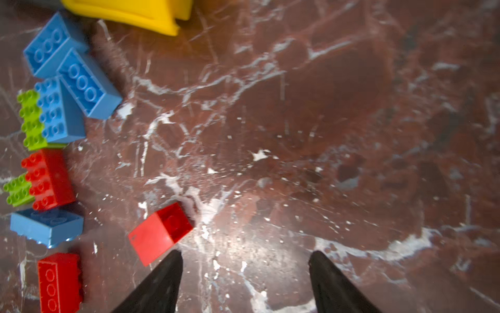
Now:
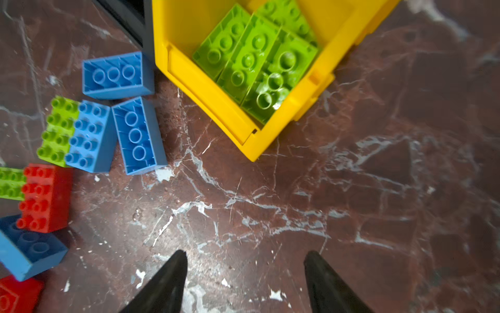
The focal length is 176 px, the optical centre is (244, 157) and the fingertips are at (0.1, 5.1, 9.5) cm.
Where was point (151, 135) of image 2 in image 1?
[93, 73]
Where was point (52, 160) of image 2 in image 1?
[37, 145]
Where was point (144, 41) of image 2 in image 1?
out of view
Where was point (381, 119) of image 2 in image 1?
out of view
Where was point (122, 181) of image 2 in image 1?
[98, 137]
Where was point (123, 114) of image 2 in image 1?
[67, 72]
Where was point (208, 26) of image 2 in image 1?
out of view
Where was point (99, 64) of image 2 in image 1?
[34, 45]
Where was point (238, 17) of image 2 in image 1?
out of view
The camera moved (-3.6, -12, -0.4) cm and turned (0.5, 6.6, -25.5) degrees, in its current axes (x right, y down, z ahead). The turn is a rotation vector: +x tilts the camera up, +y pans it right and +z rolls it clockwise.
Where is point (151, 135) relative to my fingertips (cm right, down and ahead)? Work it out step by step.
Same point in image 1: (93, 73)
Lens distortion: small
Corrected for the turn = (93, 73) rotated by (-0.5, -6.6, 25.5) degrees = (114, 0)
Shift in y = 0 - 135 = -135 px
Pixels from centre = 0 - 157 = -157 px
Depth = (focal length * move down - pixels from centre * move ahead) / shift = (176 * (-12) - (-157) * (-0.4)) / (-135) = (-2112 - 62.8) / (-135) = -2174.8 / (-135) = 16.1 cm
Right of the camera ≈ -8.4 cm
Down from the camera ≈ -1.9 cm
From the fingertips = (right, down, depth) - fingertips = (-8.4, -1.9, 16.1) - (0.1, 5.1, 9.5) = (-8.5, -7.0, 6.6) cm
Between the fingers? no
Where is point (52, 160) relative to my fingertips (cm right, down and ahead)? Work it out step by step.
Same point in image 1: (37, 145)
Lens distortion: small
Corrected for the turn = (37, 145) rotated by (-0.5, -6.6, 25.5) degrees = (13, 38)
Shift in y = 38 - 160 = -122 px
Pixels from centre = 38 - 157 = -119 px
Depth = (focal length * move down - pixels from centre * move ahead) / shift = (176 * (-12) - (-119) * (-0.4)) / (-122) = (-2112 - 47.6) / (-122) = -2159.6 / (-122) = 17.7 cm
Right of the camera = (x - centre x) * depth / focal length = (52 - 244) * 17.7 / 176 = -19.3 cm
Down from the camera = (y - centre y) * depth / focal length = (160 - 157) * 17.7 / 176 = 0.3 cm
From the fingertips = (right, down, depth) - fingertips = (-19.3, 0.3, 17.7) - (0.1, 5.1, 9.5) = (-19.4, -4.8, 8.2) cm
Between the fingers? no
